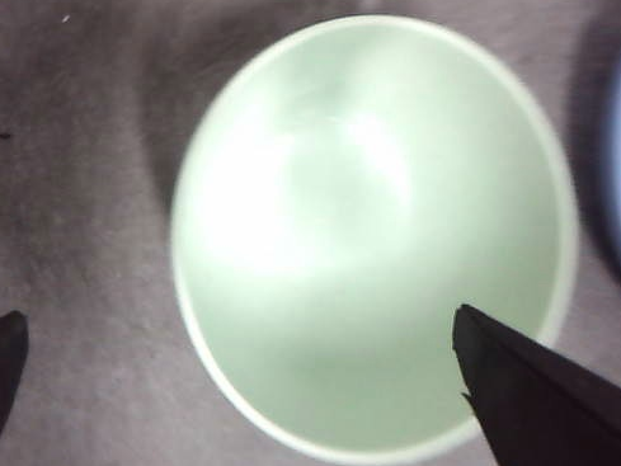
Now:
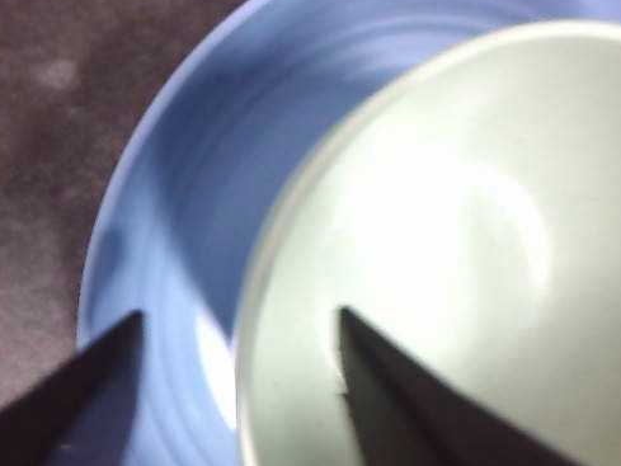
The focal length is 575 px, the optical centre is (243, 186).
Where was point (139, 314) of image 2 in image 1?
on the gripper
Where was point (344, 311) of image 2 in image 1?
on the gripper
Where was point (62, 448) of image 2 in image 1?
on the gripper
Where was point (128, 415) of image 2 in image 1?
on the gripper
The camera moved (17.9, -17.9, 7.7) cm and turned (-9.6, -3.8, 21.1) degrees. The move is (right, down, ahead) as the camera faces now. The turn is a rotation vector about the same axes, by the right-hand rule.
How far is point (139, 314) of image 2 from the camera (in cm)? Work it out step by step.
Match in image 1: it moves with the camera, so can't triangulate
Depth ≈ 11.9 cm
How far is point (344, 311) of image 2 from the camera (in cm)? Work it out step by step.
Match in image 1: it moves with the camera, so can't triangulate
Depth ≈ 11.8 cm
